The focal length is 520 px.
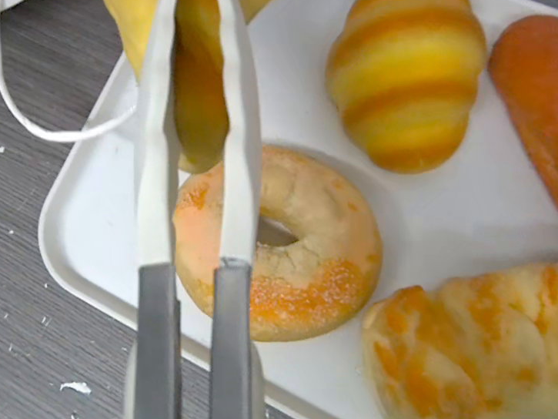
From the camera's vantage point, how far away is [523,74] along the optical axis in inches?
10.55

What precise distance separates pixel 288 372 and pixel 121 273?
9.6 centimetres

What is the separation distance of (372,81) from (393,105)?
1.4cm

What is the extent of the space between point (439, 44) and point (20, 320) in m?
0.232

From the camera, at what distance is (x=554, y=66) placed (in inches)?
10.19

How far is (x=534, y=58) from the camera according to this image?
265 mm

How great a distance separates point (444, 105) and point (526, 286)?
0.080m

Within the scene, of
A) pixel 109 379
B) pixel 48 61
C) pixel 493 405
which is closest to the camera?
pixel 493 405

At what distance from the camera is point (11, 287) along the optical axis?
10.03 inches

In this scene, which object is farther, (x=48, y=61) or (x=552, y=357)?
(x=48, y=61)

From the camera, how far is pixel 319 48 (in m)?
0.298

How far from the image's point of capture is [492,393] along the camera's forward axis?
20.6cm

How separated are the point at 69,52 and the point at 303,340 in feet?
0.663

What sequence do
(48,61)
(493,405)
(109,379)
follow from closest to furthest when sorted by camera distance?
1. (493,405)
2. (109,379)
3. (48,61)

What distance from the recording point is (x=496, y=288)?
21.8cm

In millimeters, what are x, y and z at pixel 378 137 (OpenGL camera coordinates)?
(43, 29, -256)

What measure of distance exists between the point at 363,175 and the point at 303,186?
0.049 meters

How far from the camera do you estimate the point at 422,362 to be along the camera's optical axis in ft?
0.674

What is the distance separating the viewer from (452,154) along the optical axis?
28.1cm

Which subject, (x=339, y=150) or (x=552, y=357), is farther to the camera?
(x=339, y=150)

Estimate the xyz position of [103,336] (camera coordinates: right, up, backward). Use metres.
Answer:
(-0.091, -0.061, -0.249)

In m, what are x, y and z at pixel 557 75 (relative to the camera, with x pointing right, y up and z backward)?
(0.116, 0.051, -0.257)
